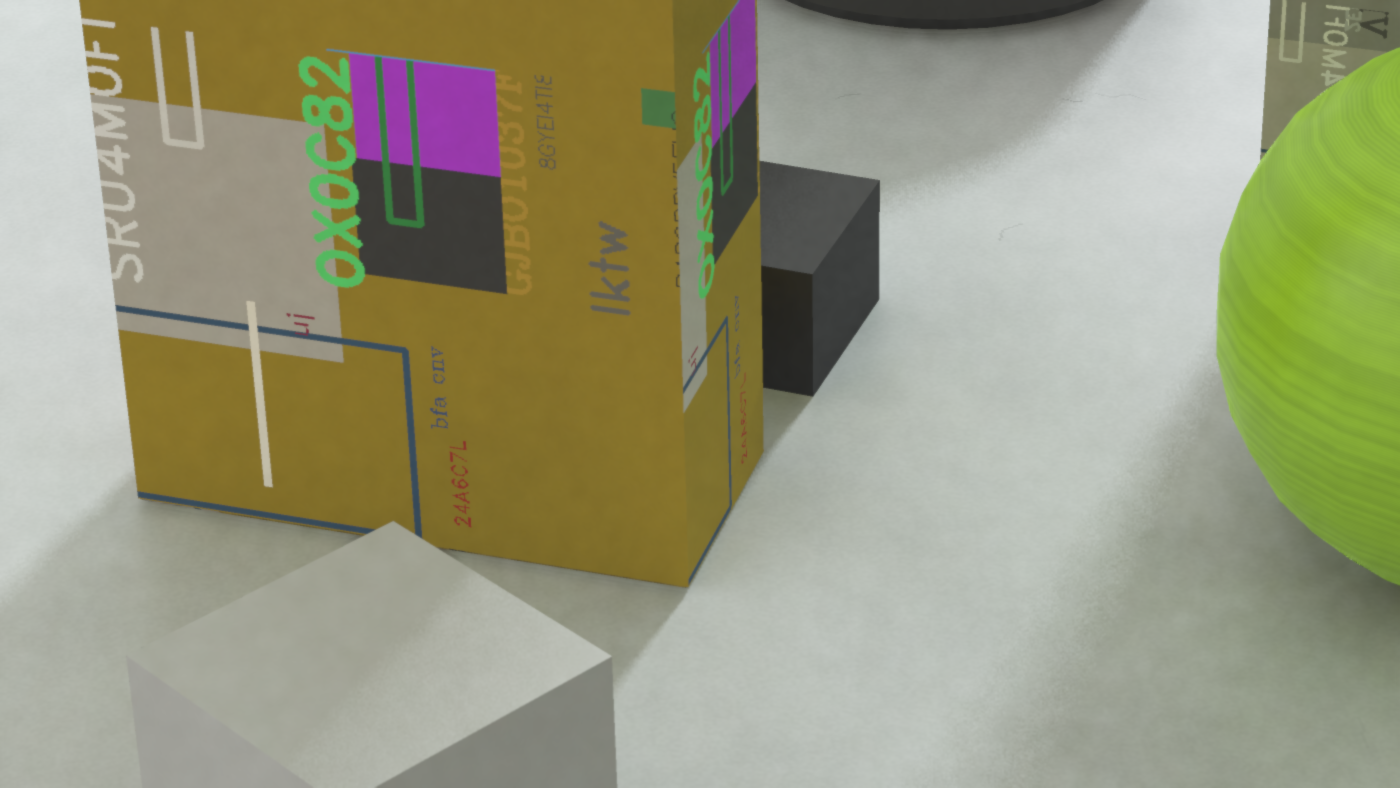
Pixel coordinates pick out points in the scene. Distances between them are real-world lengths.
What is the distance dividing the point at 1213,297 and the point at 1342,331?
113 millimetres

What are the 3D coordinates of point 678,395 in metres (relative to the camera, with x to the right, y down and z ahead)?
(-0.003, 0.000, 0.530)

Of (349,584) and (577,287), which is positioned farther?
(577,287)

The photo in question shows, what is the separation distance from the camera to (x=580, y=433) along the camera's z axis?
1.767ft

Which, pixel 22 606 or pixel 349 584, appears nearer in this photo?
pixel 349 584

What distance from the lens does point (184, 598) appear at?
549 millimetres

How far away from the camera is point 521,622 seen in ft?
1.535

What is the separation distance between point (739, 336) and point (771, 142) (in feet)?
0.384

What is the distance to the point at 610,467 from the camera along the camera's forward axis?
0.540 m

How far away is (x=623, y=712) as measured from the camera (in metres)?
0.523

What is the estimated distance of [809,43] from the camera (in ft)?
2.292

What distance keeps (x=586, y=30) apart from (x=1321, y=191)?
102 millimetres

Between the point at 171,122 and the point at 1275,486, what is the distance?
164 mm

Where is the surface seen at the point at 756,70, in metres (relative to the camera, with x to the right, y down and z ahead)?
(0.008, -0.046, 0.543)

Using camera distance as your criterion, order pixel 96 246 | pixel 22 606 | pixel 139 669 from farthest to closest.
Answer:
pixel 96 246
pixel 22 606
pixel 139 669

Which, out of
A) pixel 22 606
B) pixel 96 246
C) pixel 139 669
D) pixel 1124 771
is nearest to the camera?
pixel 139 669

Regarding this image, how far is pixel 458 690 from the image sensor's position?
456 mm

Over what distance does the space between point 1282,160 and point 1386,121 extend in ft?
0.058

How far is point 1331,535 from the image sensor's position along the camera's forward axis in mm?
526

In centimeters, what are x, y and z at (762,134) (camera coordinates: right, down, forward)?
(1.1, -4.6, 66.8)

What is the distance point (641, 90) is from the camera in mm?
506

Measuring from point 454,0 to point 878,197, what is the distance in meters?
0.119

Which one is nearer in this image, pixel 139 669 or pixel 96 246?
pixel 139 669
